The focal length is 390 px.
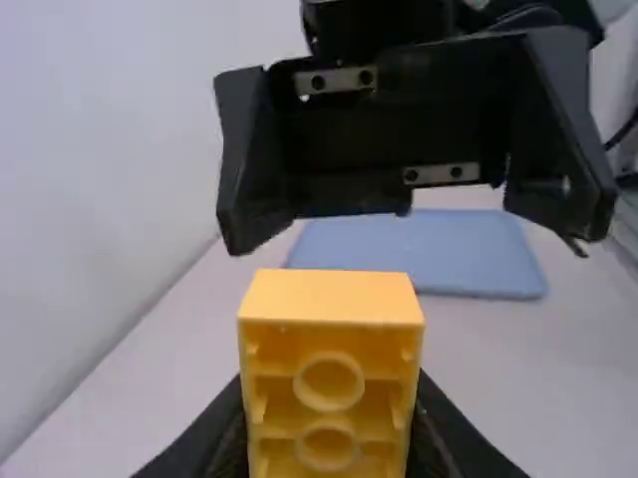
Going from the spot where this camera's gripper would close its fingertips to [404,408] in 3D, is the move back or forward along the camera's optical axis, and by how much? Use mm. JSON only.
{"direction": "back", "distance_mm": 20}

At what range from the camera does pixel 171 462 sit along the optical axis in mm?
55

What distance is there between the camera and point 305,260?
0.643 metres

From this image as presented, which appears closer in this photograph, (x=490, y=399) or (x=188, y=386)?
(x=490, y=399)

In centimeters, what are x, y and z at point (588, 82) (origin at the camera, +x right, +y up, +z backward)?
(7.7, 4.7, -11.3)

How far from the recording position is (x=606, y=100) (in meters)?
0.790

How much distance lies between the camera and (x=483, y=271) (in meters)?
0.572

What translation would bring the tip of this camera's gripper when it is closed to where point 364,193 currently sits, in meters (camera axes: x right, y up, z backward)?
(0.016, 0.056, -0.077)

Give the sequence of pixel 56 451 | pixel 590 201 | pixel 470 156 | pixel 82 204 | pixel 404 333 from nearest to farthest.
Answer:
1. pixel 404 333
2. pixel 590 201
3. pixel 470 156
4. pixel 56 451
5. pixel 82 204

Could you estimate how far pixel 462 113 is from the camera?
0.159 m

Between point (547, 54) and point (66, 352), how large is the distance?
0.527 m

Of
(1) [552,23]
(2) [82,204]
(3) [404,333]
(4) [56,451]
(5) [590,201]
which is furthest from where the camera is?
(2) [82,204]

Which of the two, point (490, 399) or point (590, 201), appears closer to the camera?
point (590, 201)

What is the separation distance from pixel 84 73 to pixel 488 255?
0.608 m

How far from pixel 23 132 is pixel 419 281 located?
0.503 meters

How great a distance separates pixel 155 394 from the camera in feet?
1.375

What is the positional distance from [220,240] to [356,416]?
0.691m

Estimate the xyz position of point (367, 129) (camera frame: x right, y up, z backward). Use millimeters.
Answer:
(17, 48, -166)

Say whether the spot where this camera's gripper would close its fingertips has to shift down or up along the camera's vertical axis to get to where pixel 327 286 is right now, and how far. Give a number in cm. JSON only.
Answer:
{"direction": "up", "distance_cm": 2.5}

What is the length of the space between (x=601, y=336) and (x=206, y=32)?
2.498 feet

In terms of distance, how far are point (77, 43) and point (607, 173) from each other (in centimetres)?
54.9

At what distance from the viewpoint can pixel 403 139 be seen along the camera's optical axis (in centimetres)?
16.6

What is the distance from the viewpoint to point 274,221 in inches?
5.58

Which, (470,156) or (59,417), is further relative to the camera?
(59,417)

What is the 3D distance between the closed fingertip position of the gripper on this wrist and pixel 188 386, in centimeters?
38.5

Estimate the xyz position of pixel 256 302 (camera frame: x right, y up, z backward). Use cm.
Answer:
(-1.4, -1.2, -7.7)

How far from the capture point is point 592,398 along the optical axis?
0.379 m
